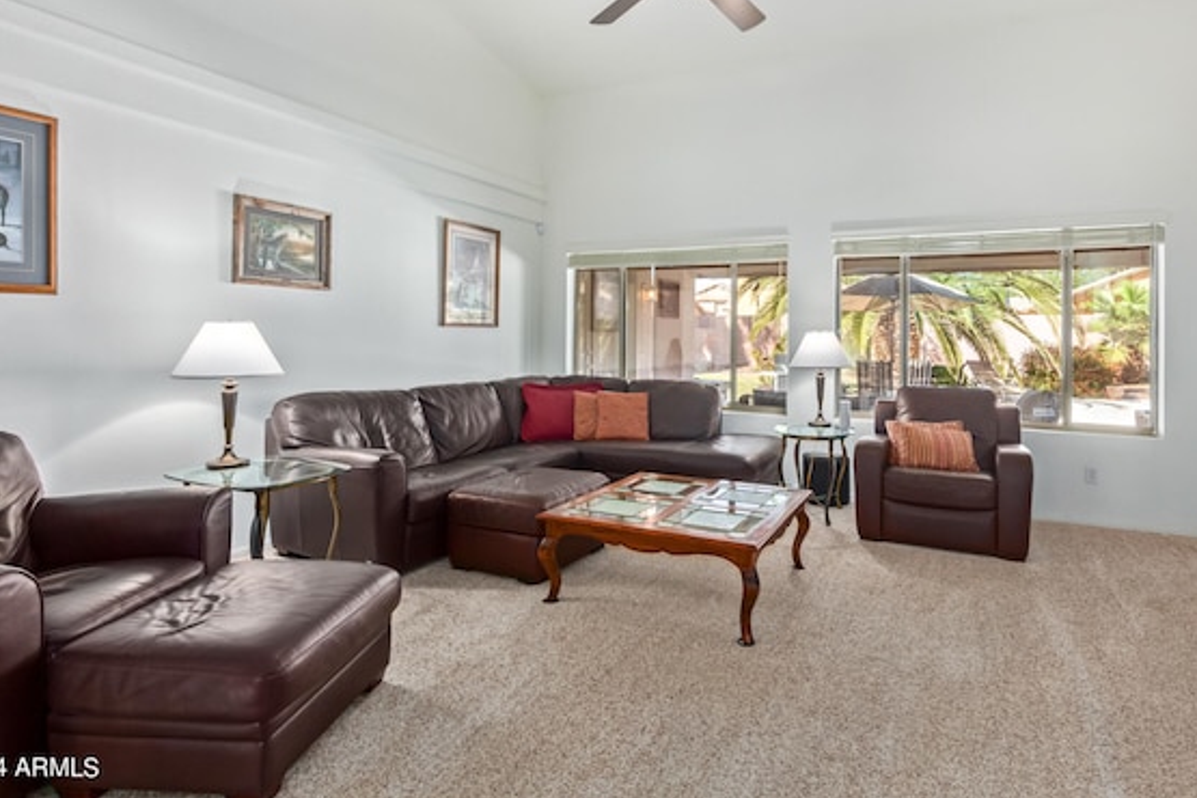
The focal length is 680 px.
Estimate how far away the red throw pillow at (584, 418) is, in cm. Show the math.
Endpoints: (585, 391), (585, 440)
True span ≈ 37.9 cm
Span in the image = 440 − 391 = 49 px
Distance from the camera = focal length × true span ÷ span in the image = 680 × 37.9 ÷ 49 = 526.0 cm
